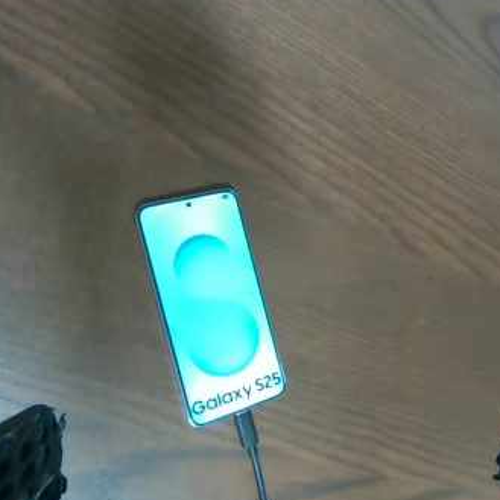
1. How far forward must the end effector still travel before its fingertips come level with the smartphone at (192, 224)? In centimeters, please. Just the number.
22.8
2. On which side, left or right, of the fingers is the smartphone at (192, 224)?
left
